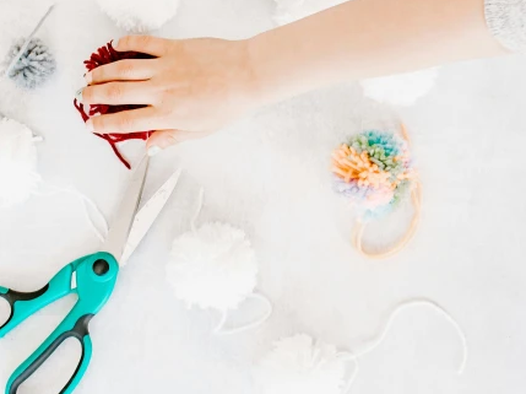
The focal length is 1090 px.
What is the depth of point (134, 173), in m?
0.86
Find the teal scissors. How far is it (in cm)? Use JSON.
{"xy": [65, 284], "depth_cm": 85.5}
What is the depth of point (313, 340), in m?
0.87
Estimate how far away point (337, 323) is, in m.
0.88
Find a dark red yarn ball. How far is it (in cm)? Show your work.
Position in the image: (104, 108)
Edges: (109, 41), (125, 166)
Size in the image = √((125 − 109)² + (166 − 41)²) = 126 px
Physical size ≈ 9.1 cm
Distance from the camera = focal length × physical size / size in the image = 1090 × 9.1 / 126 = 78.7 cm
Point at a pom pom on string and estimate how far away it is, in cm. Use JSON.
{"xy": [320, 371], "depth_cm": 85.1}
